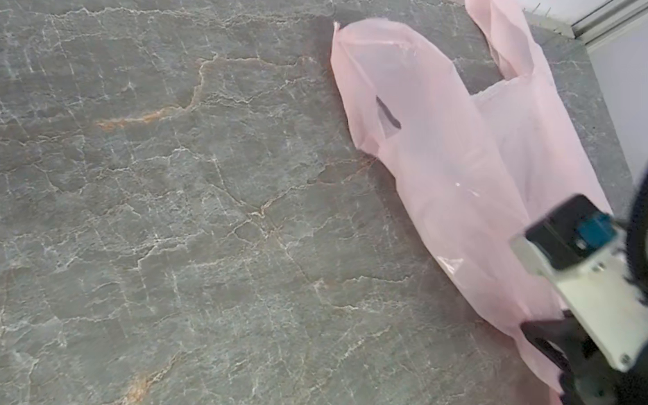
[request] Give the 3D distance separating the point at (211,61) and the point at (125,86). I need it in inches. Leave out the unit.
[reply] 3.1
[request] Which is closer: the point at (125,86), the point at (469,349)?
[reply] point at (125,86)
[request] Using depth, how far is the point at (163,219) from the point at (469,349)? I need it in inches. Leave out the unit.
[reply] 11.5
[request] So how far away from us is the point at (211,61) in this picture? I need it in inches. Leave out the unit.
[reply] 14.7
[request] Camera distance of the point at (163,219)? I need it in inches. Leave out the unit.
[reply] 12.0
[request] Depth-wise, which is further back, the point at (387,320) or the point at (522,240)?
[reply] point at (387,320)
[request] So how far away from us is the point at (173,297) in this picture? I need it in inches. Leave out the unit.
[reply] 11.5
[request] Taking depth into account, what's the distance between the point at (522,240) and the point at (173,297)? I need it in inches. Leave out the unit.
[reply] 8.5
